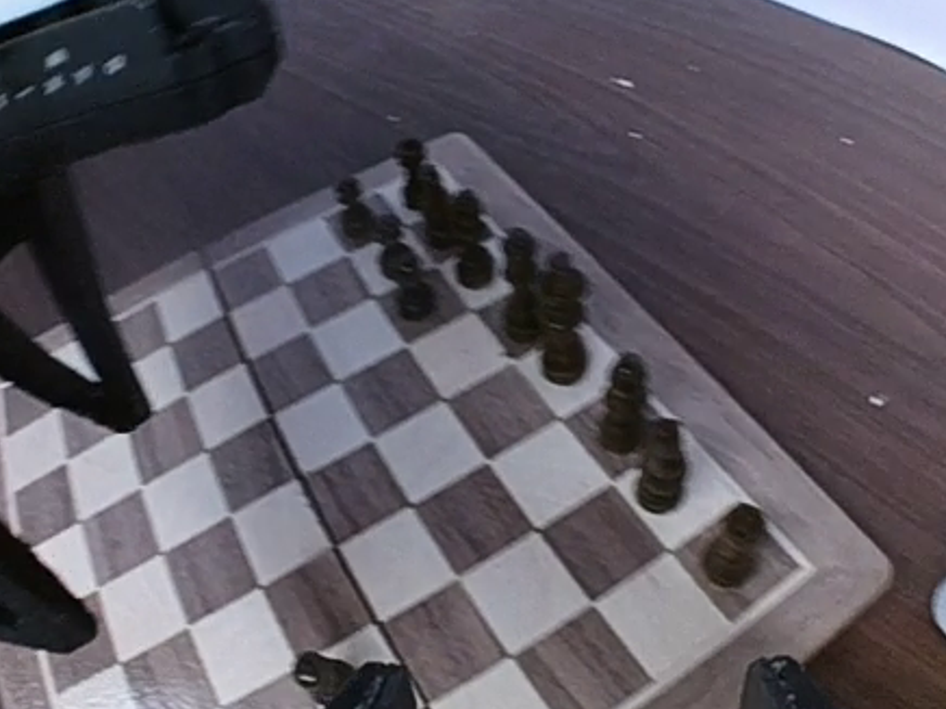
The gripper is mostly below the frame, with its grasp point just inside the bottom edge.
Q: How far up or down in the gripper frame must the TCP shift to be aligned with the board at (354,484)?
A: The up/down offset of the board at (354,484) from the tool axis, in gripper coordinates, is 0.065 metres down.
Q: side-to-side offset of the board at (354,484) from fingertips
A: It's 0.074 metres left.
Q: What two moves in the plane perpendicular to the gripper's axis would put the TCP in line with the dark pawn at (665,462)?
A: The gripper should go 0.026 metres right and 0.037 metres down.
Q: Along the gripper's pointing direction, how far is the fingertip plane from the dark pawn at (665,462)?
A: 0.109 metres forward.
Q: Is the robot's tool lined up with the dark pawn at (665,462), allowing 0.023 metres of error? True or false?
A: False.
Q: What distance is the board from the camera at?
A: Looks like 0.239 metres.
